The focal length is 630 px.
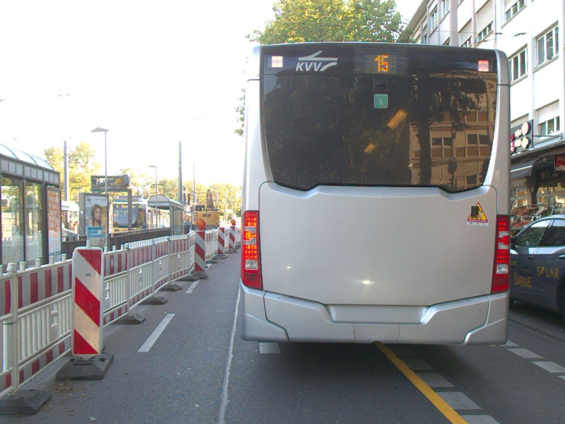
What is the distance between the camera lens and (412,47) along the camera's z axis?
227 inches

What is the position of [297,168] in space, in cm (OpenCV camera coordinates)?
(13, -37, 572)

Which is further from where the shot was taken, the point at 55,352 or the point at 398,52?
the point at 55,352

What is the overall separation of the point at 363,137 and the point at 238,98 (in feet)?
136

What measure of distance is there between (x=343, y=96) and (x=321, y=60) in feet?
1.19

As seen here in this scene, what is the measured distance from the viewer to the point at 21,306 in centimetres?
540

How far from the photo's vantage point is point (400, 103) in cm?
567

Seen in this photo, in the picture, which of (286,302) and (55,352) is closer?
(286,302)

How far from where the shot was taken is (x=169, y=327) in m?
9.02

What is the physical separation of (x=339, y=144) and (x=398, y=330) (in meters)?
1.68

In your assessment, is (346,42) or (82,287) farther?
(82,287)

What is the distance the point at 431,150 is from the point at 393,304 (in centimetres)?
137

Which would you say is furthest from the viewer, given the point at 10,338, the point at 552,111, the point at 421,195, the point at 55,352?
the point at 552,111

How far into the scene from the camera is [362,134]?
5675 mm

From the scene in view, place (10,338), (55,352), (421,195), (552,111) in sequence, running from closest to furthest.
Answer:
1. (10,338)
2. (421,195)
3. (55,352)
4. (552,111)

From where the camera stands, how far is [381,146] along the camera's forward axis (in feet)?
18.7

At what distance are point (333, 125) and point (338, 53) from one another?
62cm

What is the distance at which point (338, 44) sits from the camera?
5785 mm

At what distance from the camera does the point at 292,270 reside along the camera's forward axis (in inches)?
224

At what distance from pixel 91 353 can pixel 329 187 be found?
2.90m

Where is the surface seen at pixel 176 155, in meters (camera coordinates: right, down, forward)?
(-9.74, -4.97, 59.13)

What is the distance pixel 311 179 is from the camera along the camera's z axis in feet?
18.7

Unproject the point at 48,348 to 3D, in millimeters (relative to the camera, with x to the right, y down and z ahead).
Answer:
(-2179, 1208, 6013)
